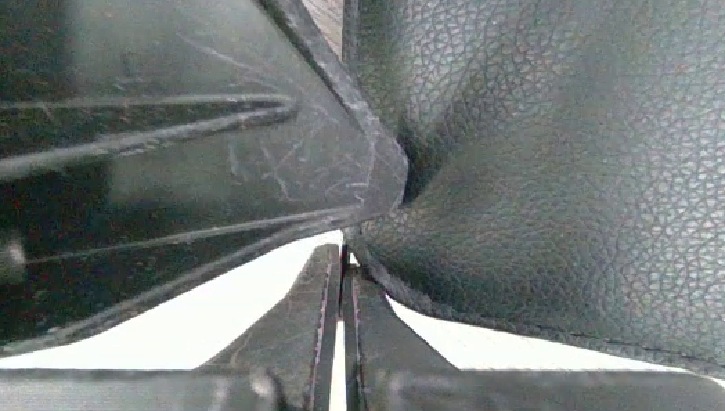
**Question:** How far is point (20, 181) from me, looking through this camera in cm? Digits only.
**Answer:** 7.3

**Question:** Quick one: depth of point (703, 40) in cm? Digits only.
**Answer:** 10.7

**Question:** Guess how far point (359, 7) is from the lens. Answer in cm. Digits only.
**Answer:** 12.7

